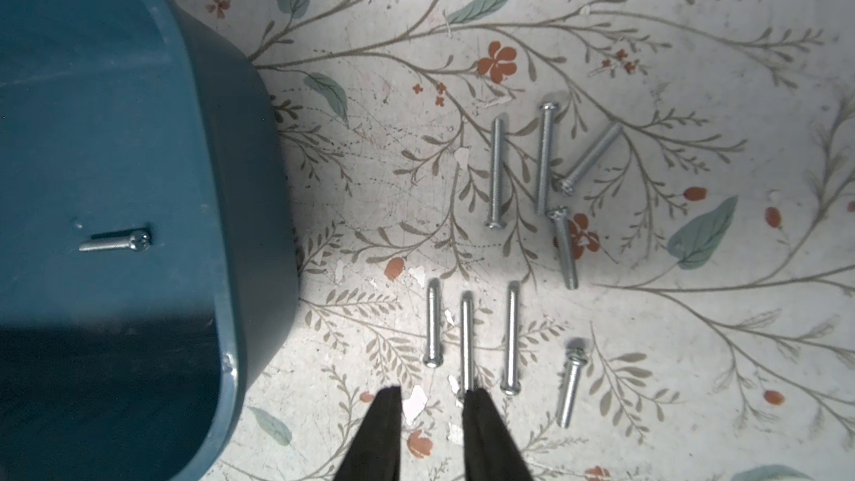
How far away along the pointing direction is the screw at 565,185 from the gripper fingertips in cm? Answer: 6.9 centimetres.
Sideways distance, fingertips to the screw at 565,185 in cm? Answer: Right: 5.0 centimetres.
